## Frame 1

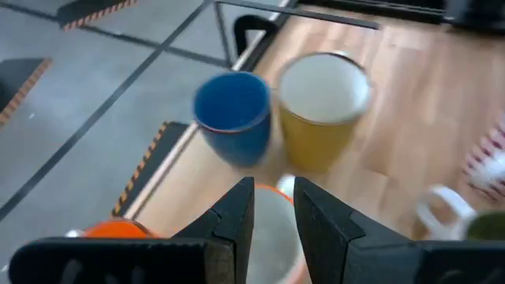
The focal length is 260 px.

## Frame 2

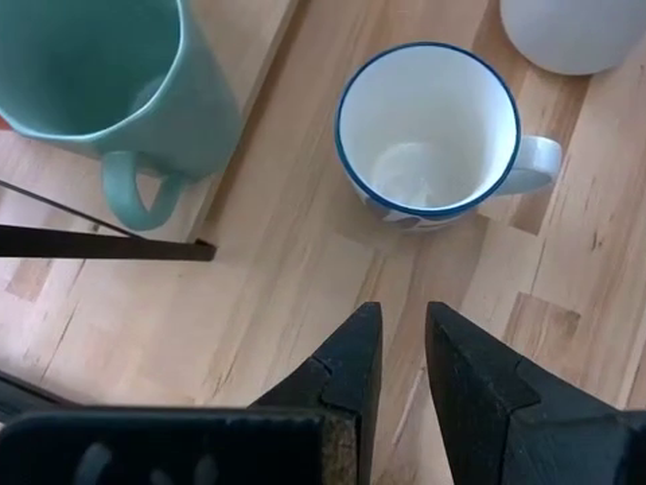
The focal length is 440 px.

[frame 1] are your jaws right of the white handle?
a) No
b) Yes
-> a
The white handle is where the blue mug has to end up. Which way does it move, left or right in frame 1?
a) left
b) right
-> b
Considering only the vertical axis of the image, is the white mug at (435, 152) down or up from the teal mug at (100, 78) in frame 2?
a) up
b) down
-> b
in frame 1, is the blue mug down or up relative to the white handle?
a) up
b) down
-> a
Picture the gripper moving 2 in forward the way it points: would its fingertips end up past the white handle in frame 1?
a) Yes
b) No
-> b
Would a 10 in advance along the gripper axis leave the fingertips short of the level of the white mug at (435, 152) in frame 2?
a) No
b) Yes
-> a
